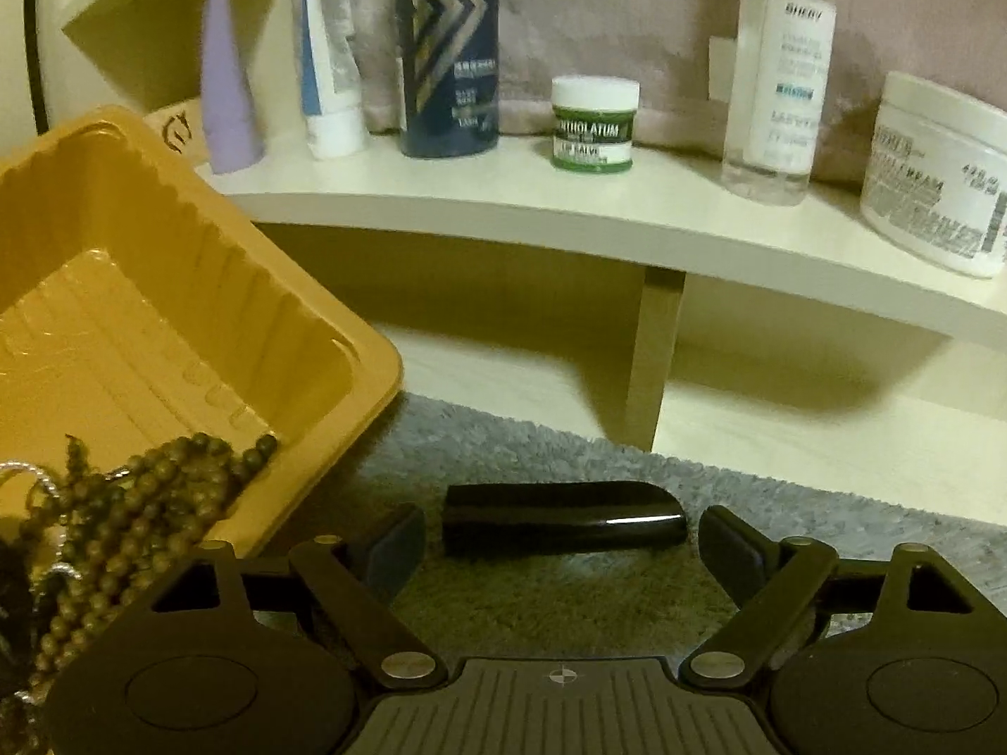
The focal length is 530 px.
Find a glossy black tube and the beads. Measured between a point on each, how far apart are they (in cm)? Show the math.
Glossy black tube: at (564, 517), depth ~ 15.9 cm
Beads: at (141, 499), depth ~ 13.4 cm
Offset across the image ~ 14.5 cm
Depth offset = 15.9 - 13.4 = 2.5 cm
Total distance = sqrt(offset across the image**2 + depth offset**2) = sqrt(14.5**2 + 2.5**2) = 14.7 cm
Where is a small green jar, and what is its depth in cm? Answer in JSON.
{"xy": [593, 122], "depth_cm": 16.3}
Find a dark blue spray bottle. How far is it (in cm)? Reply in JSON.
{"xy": [448, 34], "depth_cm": 15.8}
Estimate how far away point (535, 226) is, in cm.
15.2
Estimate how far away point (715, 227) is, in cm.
14.1
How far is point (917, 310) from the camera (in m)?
0.126
